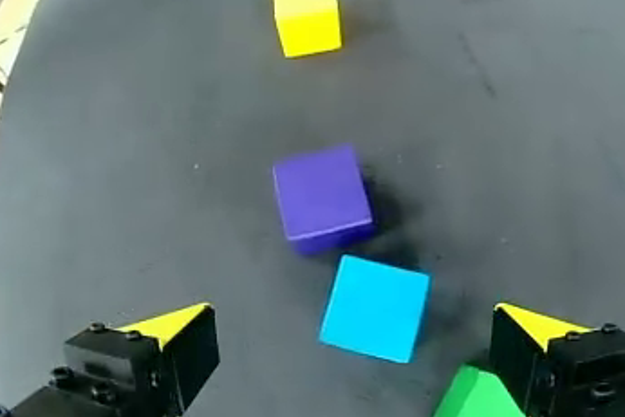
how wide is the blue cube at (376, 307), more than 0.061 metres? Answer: Nope.
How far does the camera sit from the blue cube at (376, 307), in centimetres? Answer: 11.6 centimetres.
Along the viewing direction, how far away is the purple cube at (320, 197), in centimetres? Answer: 13.1 centimetres.
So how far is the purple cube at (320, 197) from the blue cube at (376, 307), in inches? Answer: 1.6 inches.
